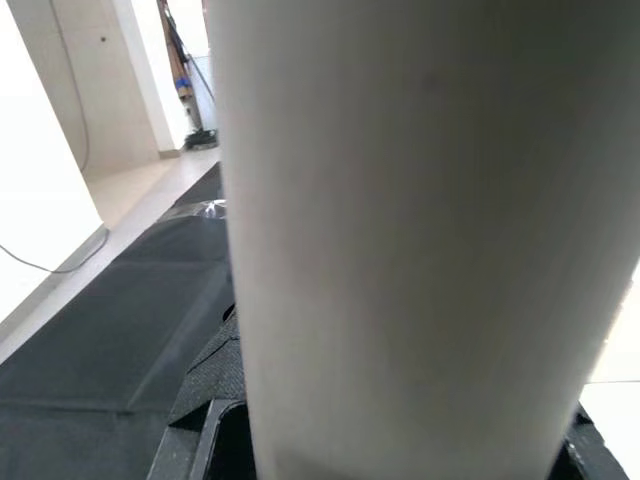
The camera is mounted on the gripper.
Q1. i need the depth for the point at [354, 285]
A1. 0.046 m

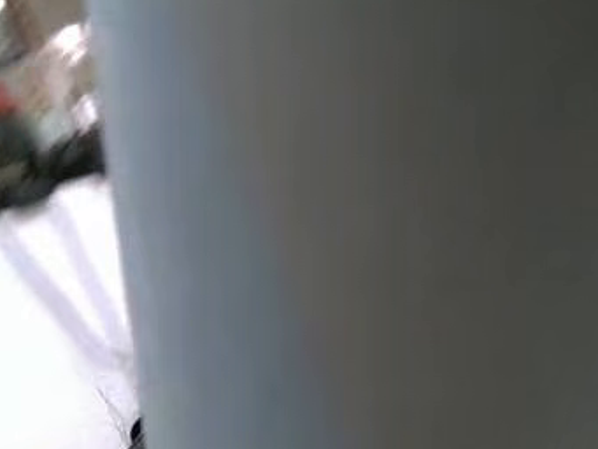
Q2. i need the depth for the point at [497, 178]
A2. 0.040 m

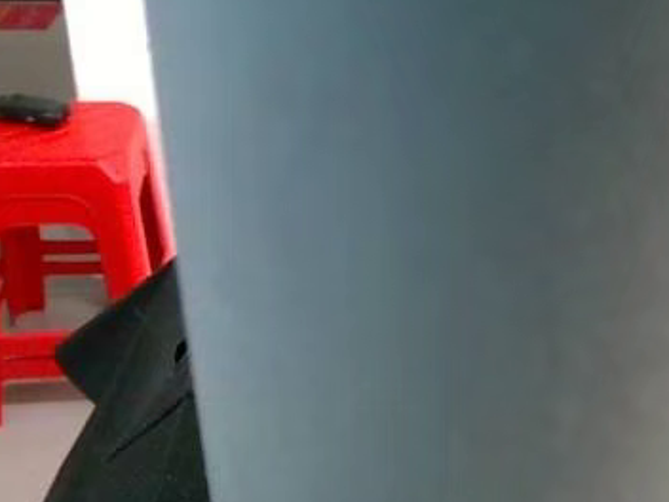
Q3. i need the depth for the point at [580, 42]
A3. 0.040 m

